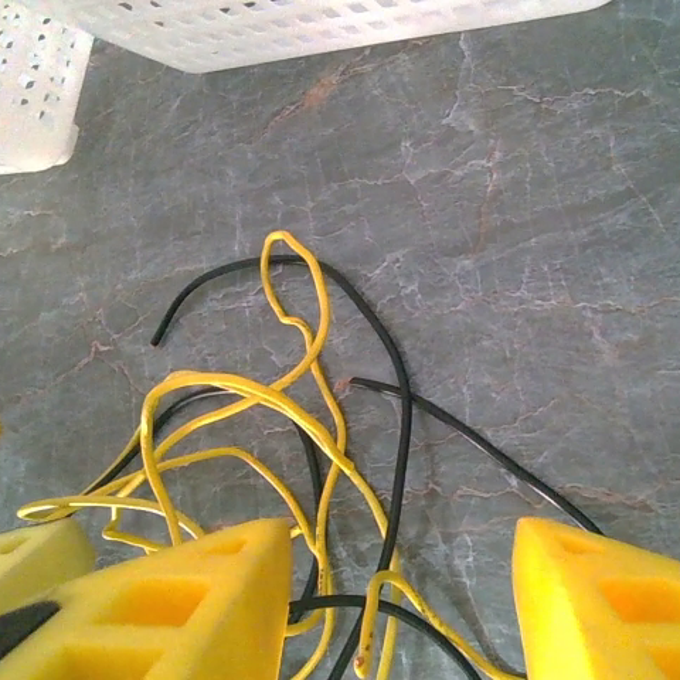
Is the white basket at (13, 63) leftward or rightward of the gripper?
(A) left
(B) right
A
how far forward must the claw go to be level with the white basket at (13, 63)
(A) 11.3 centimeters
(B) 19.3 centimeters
B
